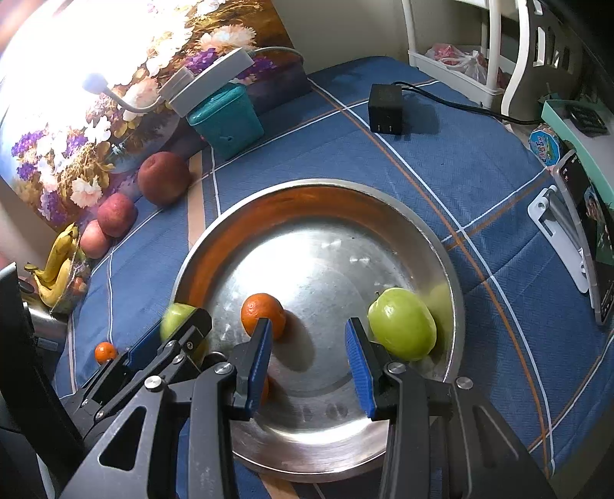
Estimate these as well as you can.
Can you tell if the surface at [496, 172] is more than 0.4 m away from the camera?
No.
depth of the surface at [329, 171]
In metres, please.
~0.232 m.
Find the depth of the surface at [228, 308]. In metres, please.
~0.207 m.
What's the distance from my viewpoint to the surface at [478, 198]? In metres, please.
~0.173 m.
what depth is the surface at [413, 426] at
In metres, please.
~0.049 m.
